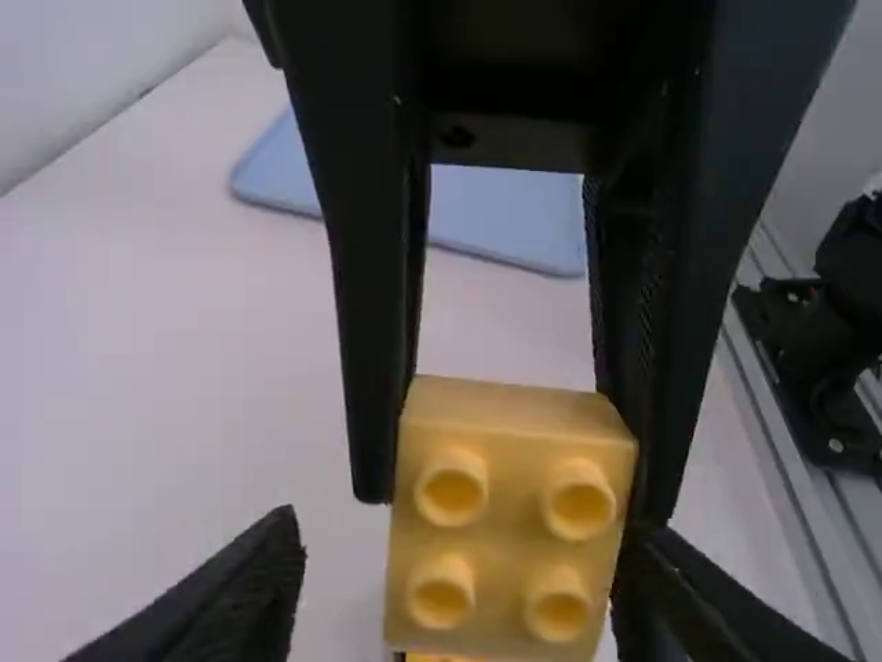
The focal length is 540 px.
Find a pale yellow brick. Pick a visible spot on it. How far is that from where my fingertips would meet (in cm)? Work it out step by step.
Where the fingertips would meet: pixel (455, 531), depth ~ 9.5 cm
Pale yellow brick: pixel (513, 539), depth ~ 7.2 cm
Forward = object depth - fingertip depth = 7.2 - 9.5 = -2.3 cm
Right of the fingertips ~ 0.8 cm
Down from the fingertips ~ -0.7 cm
Total distance = sqrt(forward**2 + right**2 + down**2) = sqrt((-2.3)**2 + 0.8**2 + (-0.7)**2) = 2.5 cm
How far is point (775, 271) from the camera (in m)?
0.651
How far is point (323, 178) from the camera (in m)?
0.067
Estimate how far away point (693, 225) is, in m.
0.066
